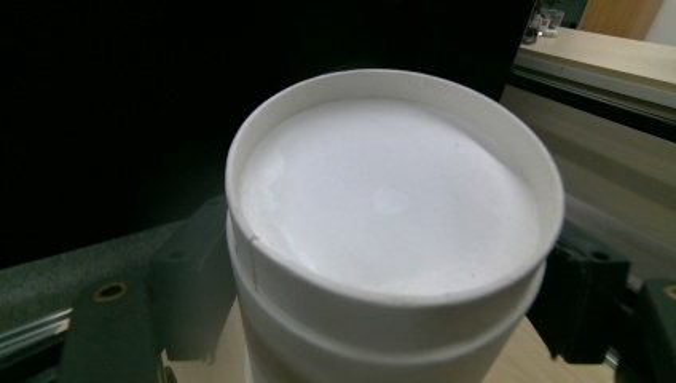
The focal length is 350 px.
The distance from the camera to the spot at pixel (557, 55) comes out to 1.25 m.
Of the pair the spot at pixel (649, 120) and the spot at pixel (542, 21), the one farther out is the spot at pixel (542, 21).
The spot at pixel (555, 27) sits 1.53 m from the camera.
Measured in 3D, the distance from the spot at pixel (601, 221) to the spot at pixel (649, 120) is 0.89 m.
Looking through the camera, the spot at pixel (534, 131) is about 1.40 m away.
